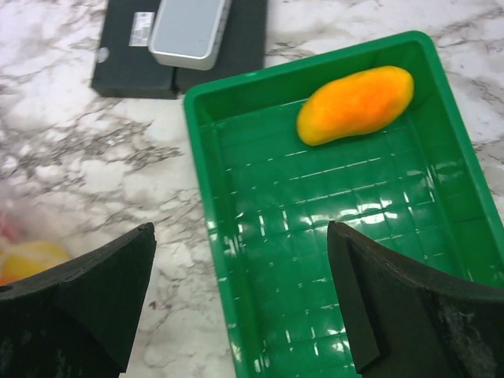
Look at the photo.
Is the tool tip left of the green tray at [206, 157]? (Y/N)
N
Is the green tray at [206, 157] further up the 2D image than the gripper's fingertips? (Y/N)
Y.
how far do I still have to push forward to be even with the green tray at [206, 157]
Approx. 13.6 cm.
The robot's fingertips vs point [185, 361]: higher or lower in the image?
Higher.
